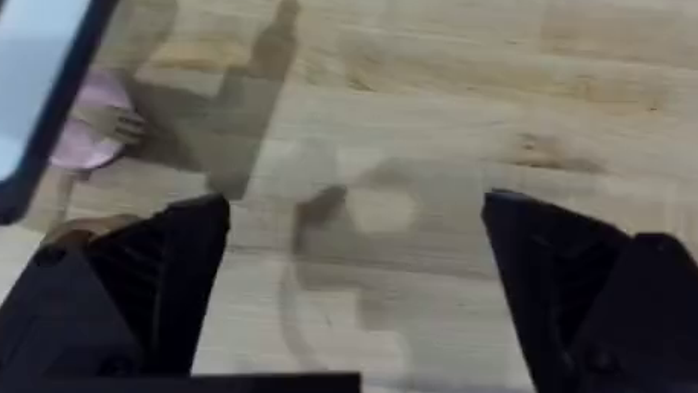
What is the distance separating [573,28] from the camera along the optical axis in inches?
17.22

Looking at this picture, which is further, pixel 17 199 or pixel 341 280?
pixel 341 280

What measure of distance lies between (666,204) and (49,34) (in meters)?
0.43

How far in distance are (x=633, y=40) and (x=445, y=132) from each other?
0.17 metres

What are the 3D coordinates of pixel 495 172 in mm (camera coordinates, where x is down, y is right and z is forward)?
(-19, 114, 435)

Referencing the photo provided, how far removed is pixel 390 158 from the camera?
43.4 cm

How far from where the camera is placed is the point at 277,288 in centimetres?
43.1

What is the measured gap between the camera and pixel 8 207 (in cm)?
20.0

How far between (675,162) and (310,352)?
0.32 m

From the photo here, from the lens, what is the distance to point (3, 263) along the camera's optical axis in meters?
0.43

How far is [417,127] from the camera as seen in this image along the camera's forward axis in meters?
0.43

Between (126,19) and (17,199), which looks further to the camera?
(126,19)

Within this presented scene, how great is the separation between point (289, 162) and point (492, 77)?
0.17 metres

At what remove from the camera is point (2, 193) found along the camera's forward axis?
7.78 inches

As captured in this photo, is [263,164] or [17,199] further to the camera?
[263,164]

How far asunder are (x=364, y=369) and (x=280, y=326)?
2.82 inches

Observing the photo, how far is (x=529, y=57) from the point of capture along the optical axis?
437 millimetres

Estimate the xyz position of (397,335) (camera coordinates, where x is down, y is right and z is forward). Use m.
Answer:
(0.106, 0.037, 0.432)

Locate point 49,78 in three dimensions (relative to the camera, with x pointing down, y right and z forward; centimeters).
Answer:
(-4.3, -10.9, 20.2)

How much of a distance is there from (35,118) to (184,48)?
24.9 centimetres

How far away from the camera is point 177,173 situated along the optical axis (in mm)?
432
